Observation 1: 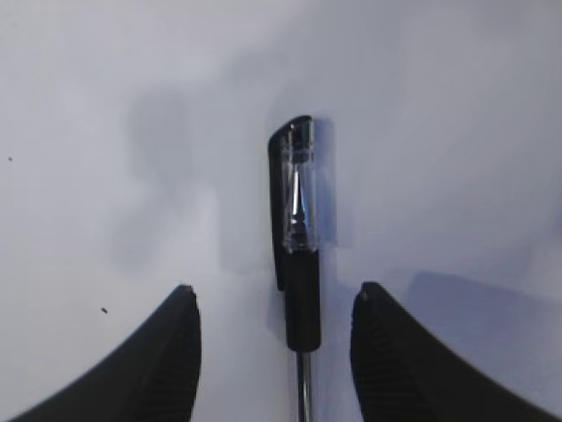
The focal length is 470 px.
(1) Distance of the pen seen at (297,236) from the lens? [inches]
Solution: Looking through the camera, the pen seen at (297,236) is about 5.2in away.
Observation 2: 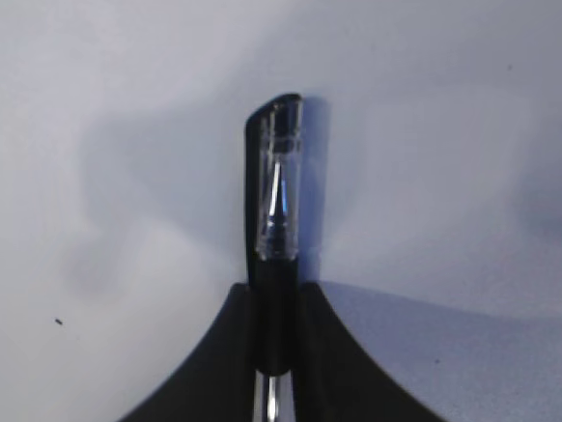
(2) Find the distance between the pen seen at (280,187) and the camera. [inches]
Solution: In this image, the depth of the pen seen at (280,187) is roughly 4.2in.
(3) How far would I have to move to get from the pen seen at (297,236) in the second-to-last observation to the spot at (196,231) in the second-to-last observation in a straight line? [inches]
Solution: The pen seen at (297,236) in the second-to-last observation and the spot at (196,231) in the second-to-last observation sit about 1.3in from each other.
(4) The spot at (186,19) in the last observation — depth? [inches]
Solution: Along the camera's viewing axis, the spot at (186,19) in the last observation is 4.1in out.
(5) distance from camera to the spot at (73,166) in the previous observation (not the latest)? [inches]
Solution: The distance from the camera to the spot at (73,166) in the previous observation (not the latest) comes out to 5.7in.
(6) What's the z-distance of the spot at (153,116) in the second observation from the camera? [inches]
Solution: Along the camera's viewing axis, the spot at (153,116) in the second observation is 4.4in out.
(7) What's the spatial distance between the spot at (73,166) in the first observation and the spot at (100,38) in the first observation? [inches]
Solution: The segment joining the spot at (73,166) in the first observation and the spot at (100,38) in the first observation has a length of 1.5in.
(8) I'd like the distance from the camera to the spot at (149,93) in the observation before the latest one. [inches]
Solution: The camera depth at the spot at (149,93) in the observation before the latest one is 5.3in.
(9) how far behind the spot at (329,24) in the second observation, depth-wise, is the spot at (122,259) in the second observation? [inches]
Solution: The range offset of the spot at (122,259) in the second observation beyond the spot at (329,24) in the second observation is 1.0in.
